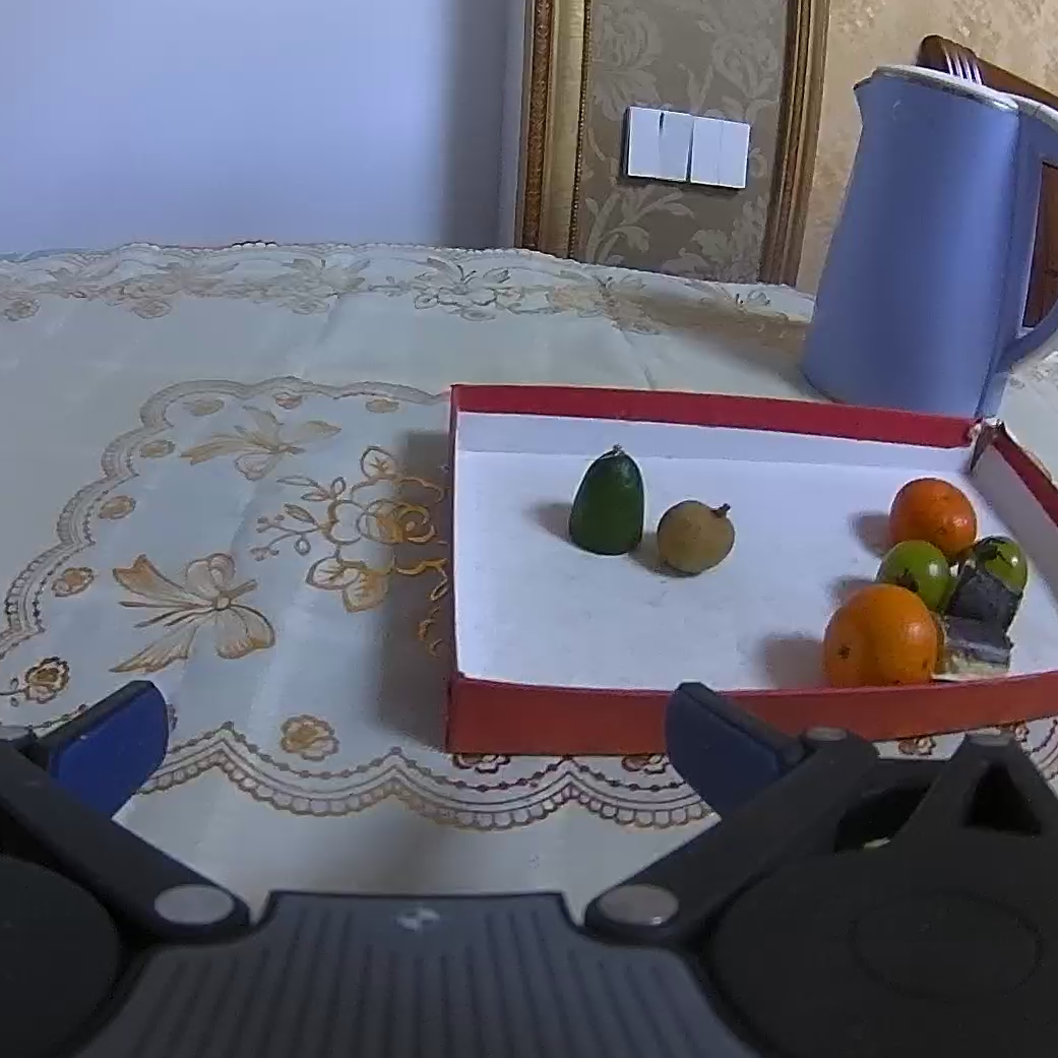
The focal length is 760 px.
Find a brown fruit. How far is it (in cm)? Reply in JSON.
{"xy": [695, 538], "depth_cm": 27.6}
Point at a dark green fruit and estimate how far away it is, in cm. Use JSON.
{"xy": [606, 504], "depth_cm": 29.2}
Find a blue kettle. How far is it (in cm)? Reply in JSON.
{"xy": [939, 237], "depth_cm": 35.0}
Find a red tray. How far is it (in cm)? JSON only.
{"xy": [642, 724], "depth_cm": 20.6}
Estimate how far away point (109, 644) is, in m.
0.252
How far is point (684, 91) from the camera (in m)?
0.795
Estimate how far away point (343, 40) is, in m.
0.811
